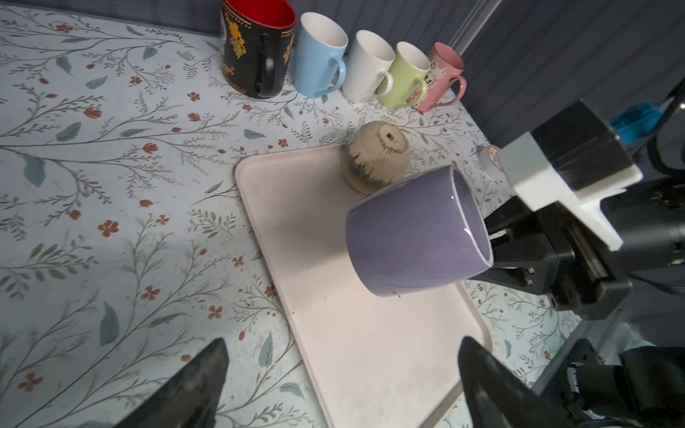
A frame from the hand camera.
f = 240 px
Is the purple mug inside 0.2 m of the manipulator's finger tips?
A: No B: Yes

B

